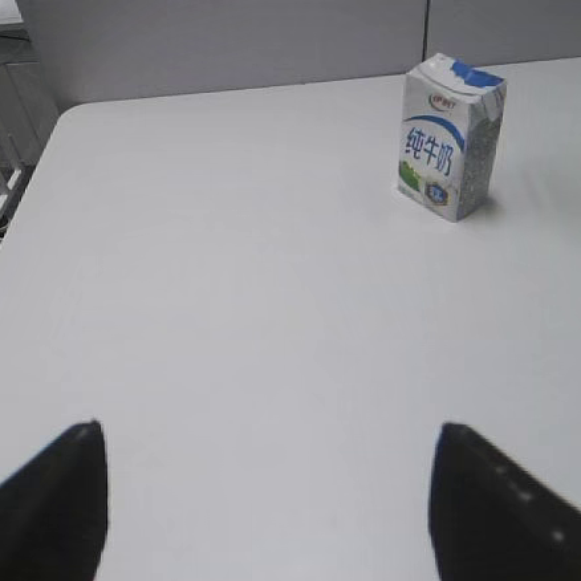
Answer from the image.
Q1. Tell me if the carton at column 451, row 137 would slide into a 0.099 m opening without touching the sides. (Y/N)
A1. Y

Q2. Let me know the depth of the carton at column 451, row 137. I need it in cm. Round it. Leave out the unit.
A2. 44

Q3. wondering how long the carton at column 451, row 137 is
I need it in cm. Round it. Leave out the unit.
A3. 11

